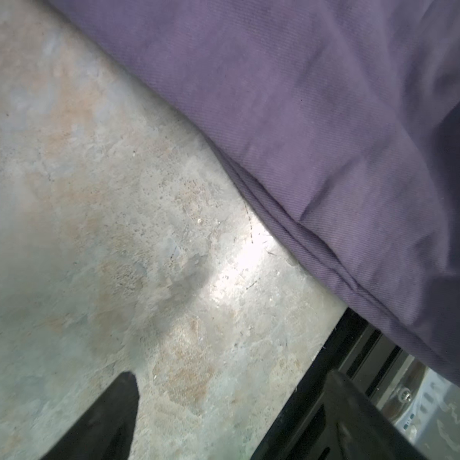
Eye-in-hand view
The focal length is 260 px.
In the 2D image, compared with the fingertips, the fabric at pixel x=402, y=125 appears higher.
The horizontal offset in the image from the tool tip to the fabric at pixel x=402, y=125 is 11.0 cm to the right.
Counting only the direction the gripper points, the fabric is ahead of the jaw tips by 11.5 cm.
